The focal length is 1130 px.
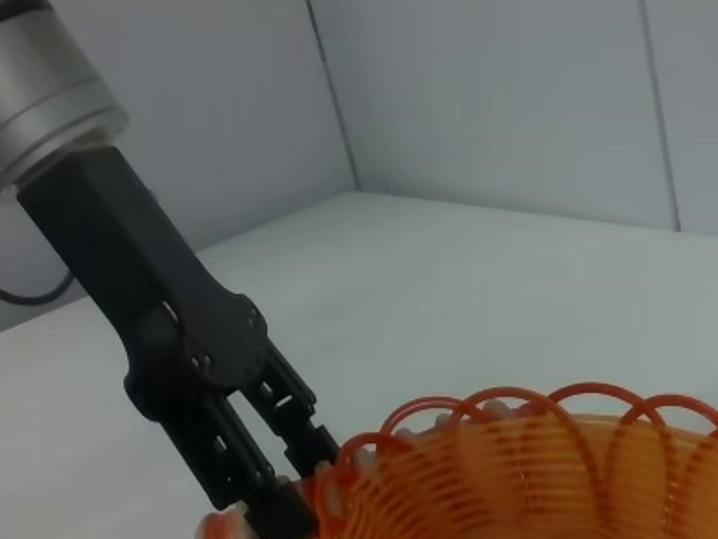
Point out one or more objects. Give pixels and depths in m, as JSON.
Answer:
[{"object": "grey wall panel", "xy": [664, 49], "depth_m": 0.650}]

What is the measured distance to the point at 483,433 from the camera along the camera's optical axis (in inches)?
15.94

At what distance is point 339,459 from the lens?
402 millimetres

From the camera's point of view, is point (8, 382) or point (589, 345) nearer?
point (589, 345)

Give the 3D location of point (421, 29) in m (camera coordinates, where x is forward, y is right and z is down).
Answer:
(0.862, 0.048, -0.180)

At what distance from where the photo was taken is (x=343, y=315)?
721 millimetres

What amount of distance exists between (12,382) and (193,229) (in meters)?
0.261

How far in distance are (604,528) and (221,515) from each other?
135mm

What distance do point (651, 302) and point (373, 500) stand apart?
0.267 metres

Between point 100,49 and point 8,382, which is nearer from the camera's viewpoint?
point 8,382

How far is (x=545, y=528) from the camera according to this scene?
396 millimetres

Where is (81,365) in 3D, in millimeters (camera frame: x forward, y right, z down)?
(771, -185, 65)

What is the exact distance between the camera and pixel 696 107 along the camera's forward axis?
0.643 m

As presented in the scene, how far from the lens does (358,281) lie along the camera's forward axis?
0.782 metres

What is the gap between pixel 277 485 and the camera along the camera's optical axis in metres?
0.383

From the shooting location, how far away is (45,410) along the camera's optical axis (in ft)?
2.320

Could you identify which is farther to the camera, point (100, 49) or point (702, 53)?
point (100, 49)

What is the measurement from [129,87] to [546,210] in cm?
36.7
